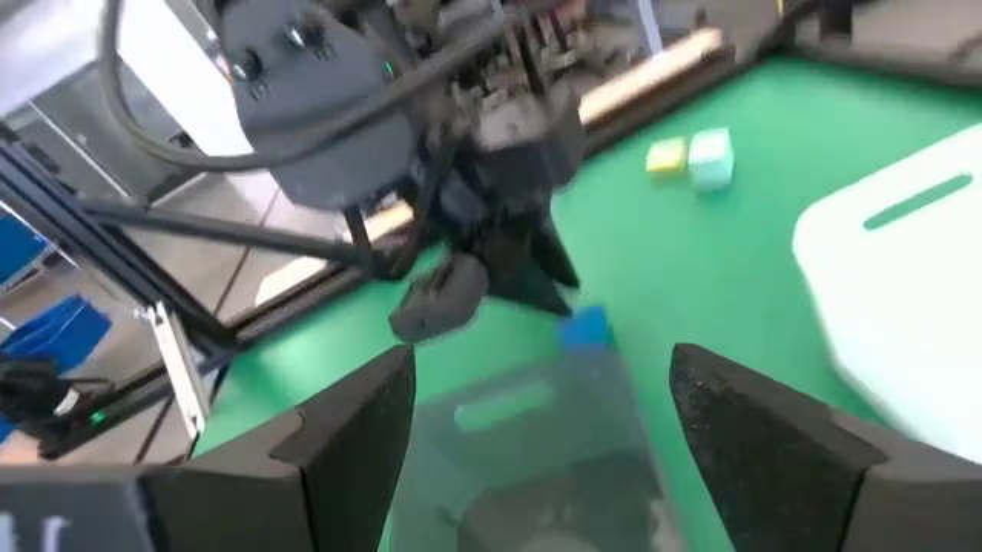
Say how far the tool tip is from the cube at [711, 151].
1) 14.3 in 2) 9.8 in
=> 1
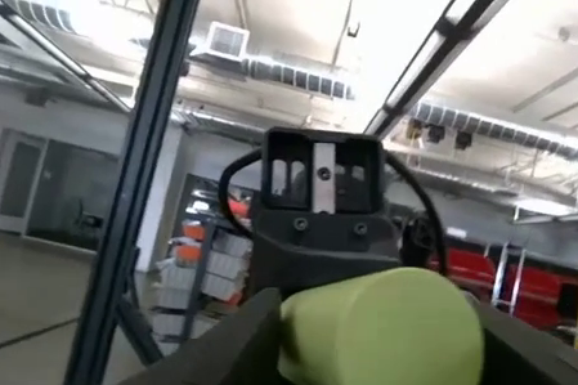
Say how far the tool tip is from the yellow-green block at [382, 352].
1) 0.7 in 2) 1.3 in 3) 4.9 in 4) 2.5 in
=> 2
